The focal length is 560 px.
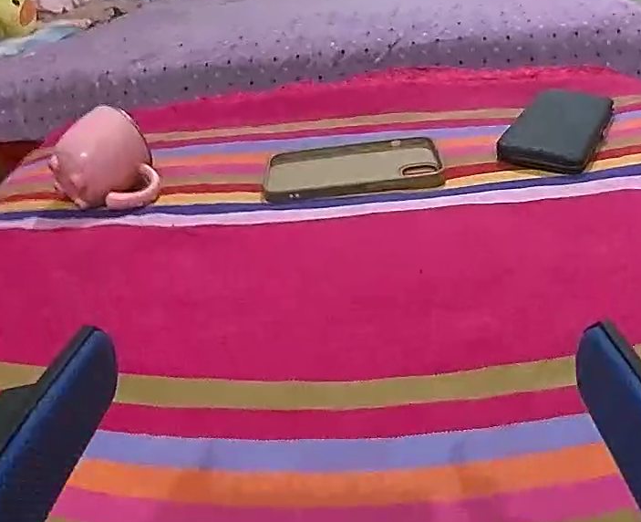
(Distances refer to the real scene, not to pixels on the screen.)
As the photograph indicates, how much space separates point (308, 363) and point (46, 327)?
0.17 m

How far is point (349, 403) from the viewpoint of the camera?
0.861 feet

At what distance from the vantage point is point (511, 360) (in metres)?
0.27

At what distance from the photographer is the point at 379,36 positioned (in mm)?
1121

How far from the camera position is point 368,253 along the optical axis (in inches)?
14.37

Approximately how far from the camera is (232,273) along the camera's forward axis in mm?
365

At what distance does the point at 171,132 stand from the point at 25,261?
23.7 centimetres

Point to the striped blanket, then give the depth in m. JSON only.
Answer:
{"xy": [344, 287], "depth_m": 0.337}

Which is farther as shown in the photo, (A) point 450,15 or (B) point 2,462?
(A) point 450,15

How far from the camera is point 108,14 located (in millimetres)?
2038

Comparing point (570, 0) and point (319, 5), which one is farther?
point (319, 5)

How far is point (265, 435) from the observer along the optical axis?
0.25m

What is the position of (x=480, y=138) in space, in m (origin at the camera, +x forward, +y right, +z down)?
(0.489, 0.146, -0.109)

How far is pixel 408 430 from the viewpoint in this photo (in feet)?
0.80

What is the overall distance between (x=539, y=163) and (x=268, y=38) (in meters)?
0.92

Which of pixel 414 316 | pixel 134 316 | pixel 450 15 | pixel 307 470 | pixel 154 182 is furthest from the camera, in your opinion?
pixel 450 15

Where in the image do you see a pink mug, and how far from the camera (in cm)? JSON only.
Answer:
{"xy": [98, 159], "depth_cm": 44.2}

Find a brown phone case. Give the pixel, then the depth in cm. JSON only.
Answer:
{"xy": [355, 170], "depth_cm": 47.2}

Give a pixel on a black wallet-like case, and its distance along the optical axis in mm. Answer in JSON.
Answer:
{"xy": [555, 131], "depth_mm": 448}

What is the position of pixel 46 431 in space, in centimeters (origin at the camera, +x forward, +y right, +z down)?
(8.7, -4.7, 3.1)

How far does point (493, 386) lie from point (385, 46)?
98.6cm
